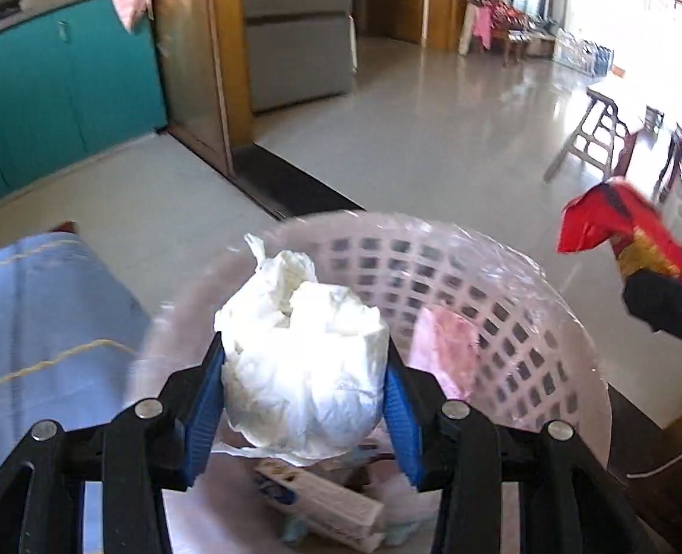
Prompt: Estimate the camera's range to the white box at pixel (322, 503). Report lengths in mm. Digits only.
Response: 249

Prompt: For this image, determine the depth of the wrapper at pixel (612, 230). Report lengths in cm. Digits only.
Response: 13.5

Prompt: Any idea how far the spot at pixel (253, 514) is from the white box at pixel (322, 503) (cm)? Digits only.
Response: 5.9

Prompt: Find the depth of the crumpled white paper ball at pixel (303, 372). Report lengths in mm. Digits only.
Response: 94

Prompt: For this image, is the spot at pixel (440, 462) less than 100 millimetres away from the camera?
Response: yes

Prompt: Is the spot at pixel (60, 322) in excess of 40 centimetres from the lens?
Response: no

